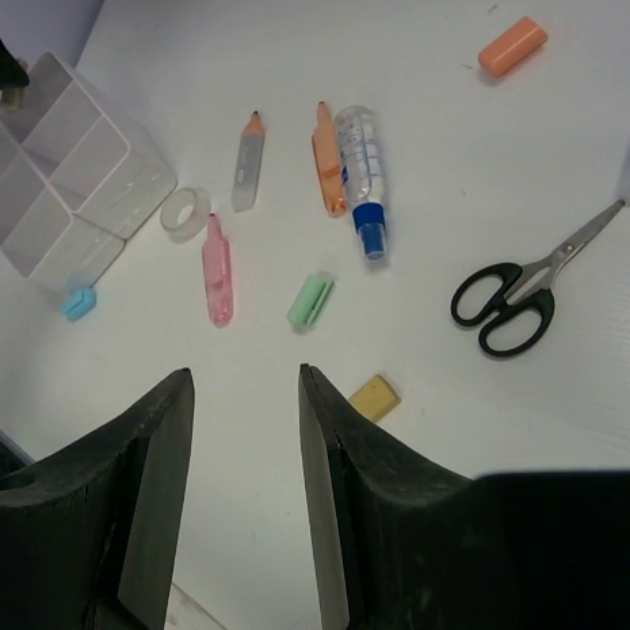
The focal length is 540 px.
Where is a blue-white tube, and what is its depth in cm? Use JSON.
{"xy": [363, 170], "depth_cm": 39.6}
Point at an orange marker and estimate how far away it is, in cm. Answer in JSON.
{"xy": [328, 156], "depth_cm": 44.2}
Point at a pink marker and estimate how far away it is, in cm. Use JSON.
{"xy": [217, 267], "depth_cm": 48.3}
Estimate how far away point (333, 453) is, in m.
0.086
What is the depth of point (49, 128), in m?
0.565
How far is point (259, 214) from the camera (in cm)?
48.5
